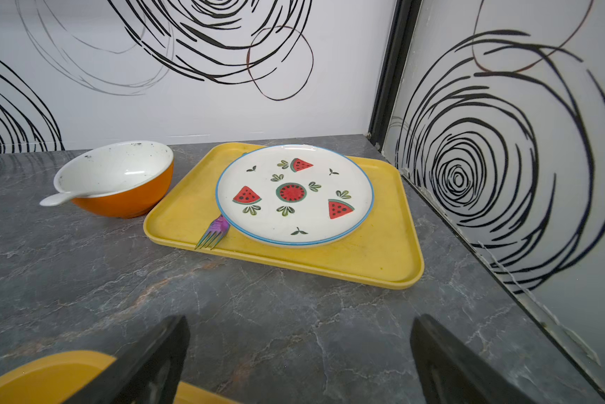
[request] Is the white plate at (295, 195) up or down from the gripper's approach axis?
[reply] down
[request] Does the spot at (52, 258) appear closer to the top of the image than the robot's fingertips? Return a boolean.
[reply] true
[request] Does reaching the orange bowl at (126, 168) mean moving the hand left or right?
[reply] left
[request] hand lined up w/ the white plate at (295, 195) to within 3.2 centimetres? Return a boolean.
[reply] false
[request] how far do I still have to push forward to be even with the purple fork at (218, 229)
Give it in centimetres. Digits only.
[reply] 16.2
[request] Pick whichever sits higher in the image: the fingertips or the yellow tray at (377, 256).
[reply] the yellow tray at (377, 256)
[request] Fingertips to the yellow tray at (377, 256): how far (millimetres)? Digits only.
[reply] 180
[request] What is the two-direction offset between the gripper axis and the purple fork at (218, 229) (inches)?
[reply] left 3.7, then down 2.7
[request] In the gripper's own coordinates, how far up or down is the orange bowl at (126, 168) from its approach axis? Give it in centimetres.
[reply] down 2.9
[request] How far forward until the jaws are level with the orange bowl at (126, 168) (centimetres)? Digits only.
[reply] 23.6
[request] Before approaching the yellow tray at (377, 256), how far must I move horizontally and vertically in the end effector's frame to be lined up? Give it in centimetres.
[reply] right 8.3, then down 8.3
